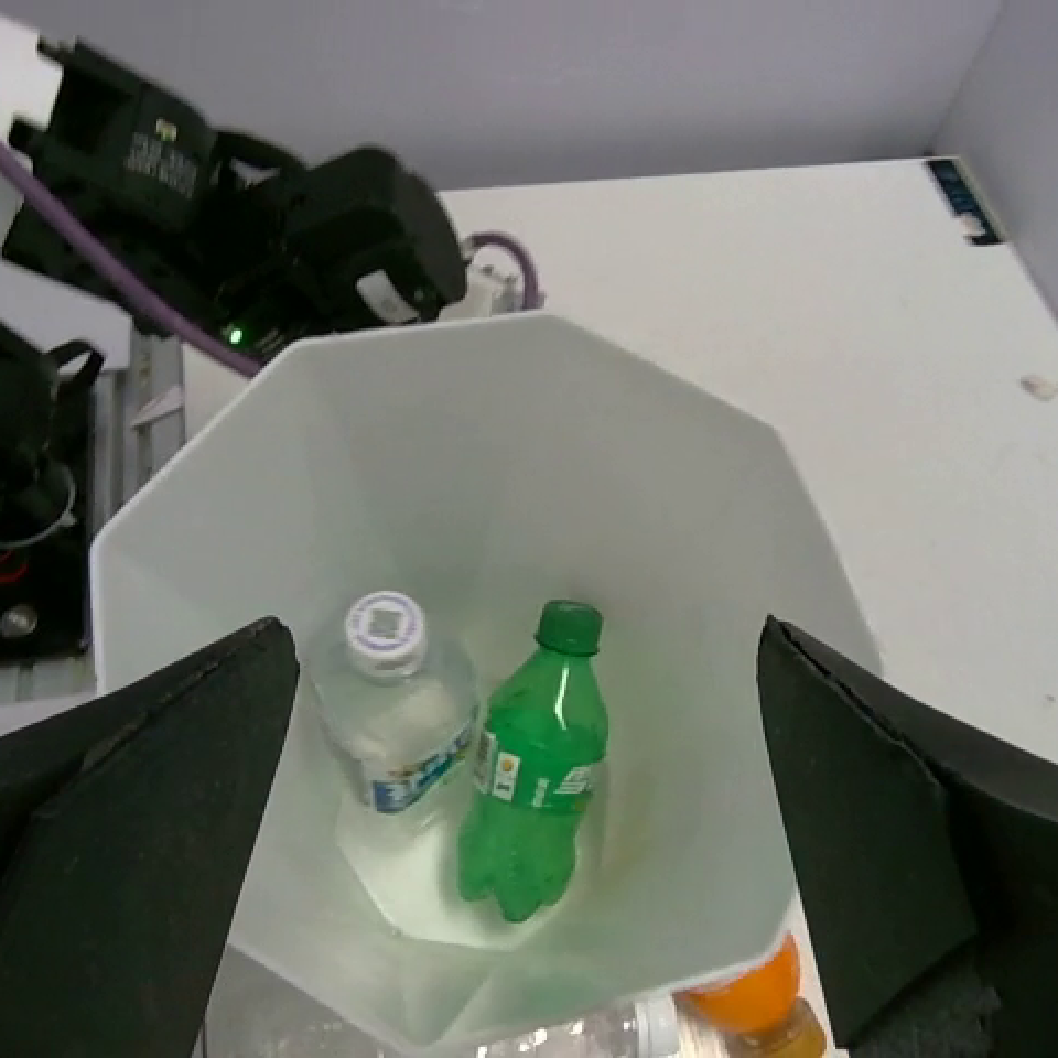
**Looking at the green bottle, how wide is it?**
2.1 in

